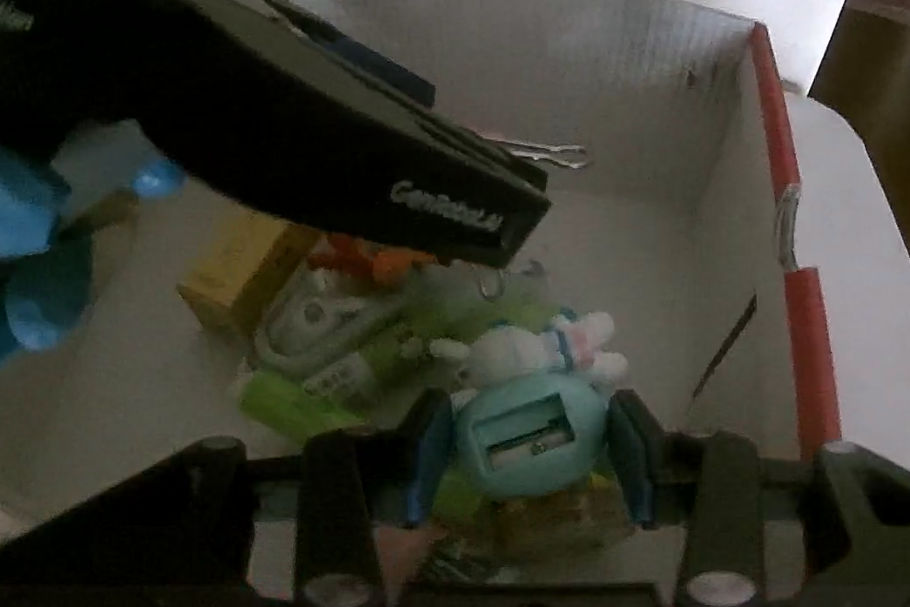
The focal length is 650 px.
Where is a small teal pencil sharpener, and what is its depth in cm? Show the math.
Location: (529, 435)
Opposite edges: (457, 443), (605, 426)
Apparent size = √((605 − 457)² + (443 − 426)²) = 149 px
Actual size ≈ 3.1 cm
Depth = focal length × actual size / apparent size = 650 × 3.1 / 149 = 13.5 cm
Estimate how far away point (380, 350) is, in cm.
22.1
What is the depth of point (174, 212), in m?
0.279
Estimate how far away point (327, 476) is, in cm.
8.9
